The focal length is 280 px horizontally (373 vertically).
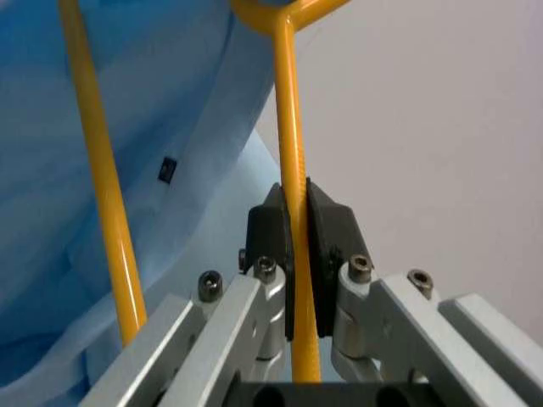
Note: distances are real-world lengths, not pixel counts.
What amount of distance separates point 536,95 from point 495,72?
0.234 ft

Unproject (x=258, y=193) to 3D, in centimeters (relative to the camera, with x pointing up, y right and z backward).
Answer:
(1.3, -1.9, -48.2)

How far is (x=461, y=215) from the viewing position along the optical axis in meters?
0.513

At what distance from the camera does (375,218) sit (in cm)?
55.0

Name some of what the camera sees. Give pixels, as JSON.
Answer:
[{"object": "hanger", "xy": [288, 128]}]

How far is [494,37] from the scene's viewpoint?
0.483m

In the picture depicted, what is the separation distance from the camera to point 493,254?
0.504 m

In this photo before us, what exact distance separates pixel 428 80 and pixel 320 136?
8.42 inches

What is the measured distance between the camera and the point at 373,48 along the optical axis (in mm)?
533

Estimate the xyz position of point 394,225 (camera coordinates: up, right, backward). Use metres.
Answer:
(-0.033, 0.248, -0.543)

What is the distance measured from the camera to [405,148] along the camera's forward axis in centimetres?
53.0

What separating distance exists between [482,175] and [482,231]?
0.078m

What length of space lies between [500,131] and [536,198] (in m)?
0.108

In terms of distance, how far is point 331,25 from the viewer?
0.549 m

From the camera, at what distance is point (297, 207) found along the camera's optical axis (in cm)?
11.4
